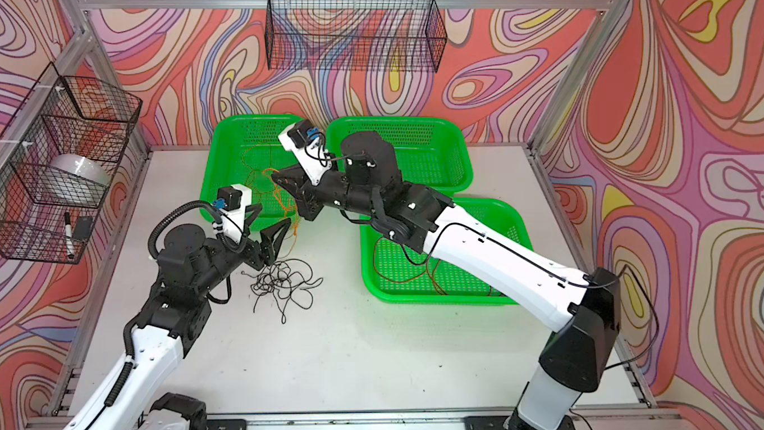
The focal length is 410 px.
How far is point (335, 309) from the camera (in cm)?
91.2
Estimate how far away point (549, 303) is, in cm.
45.6
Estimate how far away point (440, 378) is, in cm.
82.8
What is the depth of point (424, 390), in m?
0.808
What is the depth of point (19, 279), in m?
0.761
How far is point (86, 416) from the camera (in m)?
0.442
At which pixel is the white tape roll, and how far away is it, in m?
(85, 177), 0.715 m
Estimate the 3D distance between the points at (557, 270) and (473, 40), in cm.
74.0
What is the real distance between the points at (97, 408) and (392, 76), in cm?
96.7
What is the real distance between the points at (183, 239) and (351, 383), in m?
0.481
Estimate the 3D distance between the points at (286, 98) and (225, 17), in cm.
26.7
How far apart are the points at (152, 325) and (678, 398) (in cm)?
95.4
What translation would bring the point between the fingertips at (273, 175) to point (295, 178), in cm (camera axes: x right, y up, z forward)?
4.1, -0.7, -6.1
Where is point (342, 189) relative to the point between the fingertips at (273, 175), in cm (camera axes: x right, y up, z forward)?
11.2, -2.4, -9.5
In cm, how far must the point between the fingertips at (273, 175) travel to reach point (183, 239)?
18.9
